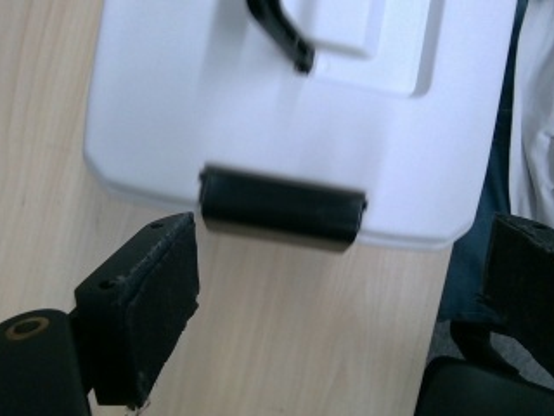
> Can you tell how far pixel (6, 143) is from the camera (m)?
0.309 m.
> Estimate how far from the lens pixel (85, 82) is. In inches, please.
12.1 in.
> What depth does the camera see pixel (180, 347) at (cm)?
31.2 cm.
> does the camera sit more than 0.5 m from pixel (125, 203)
No.
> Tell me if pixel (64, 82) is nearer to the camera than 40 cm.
Yes.
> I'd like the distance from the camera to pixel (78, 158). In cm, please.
30.8 cm.
